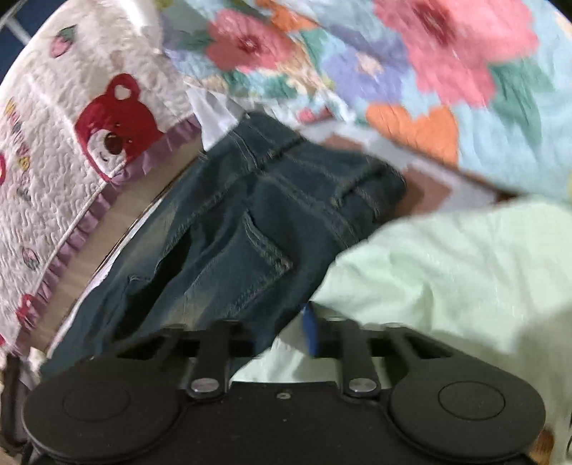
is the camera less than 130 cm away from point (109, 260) Yes.
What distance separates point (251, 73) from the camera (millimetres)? The camera is 391 mm from point (251, 73).
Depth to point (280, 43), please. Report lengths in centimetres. 36.1 cm from the camera.
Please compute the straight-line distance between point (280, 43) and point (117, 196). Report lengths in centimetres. Close to 47.4 cm.
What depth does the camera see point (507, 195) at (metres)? The depth is 0.147 m.
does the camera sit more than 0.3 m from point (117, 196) Yes.
